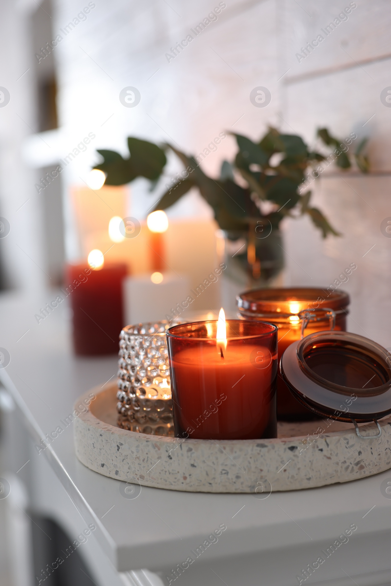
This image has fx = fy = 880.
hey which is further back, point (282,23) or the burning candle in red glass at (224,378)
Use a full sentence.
For point (282,23) versus the burning candle in red glass at (224,378), the deeper object is point (282,23).

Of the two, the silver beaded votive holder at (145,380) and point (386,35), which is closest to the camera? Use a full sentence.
The nearer to the camera, of the silver beaded votive holder at (145,380) and point (386,35), is the silver beaded votive holder at (145,380).

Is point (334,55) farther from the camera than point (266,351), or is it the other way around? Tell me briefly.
For point (334,55) versus point (266,351), the deeper object is point (334,55).

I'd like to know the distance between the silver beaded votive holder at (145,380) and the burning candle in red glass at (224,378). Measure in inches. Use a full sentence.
A straight line from the silver beaded votive holder at (145,380) to the burning candle in red glass at (224,378) would be 3.9 inches long.

